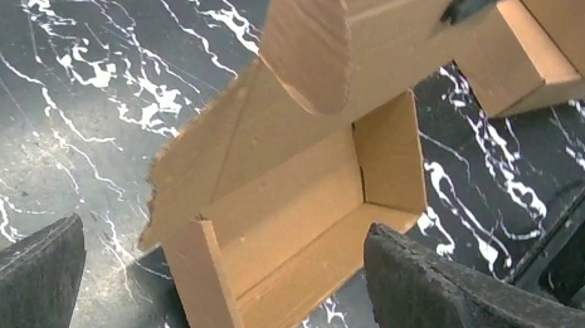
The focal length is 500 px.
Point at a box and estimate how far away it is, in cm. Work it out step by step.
Position in the image: (274, 248)
Edges: (189, 321), (416, 122)
Apparent size = √((416 - 189)² + (321 - 122)²) = 302 px
Actual size ≈ 19.5 cm
Depth = focal length × actual size / apparent size = 500 × 19.5 / 302 = 32.3 cm
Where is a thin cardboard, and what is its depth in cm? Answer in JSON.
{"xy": [263, 214], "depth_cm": 31.4}
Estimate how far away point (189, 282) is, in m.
0.268
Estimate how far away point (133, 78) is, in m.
0.382
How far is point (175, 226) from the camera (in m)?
0.211
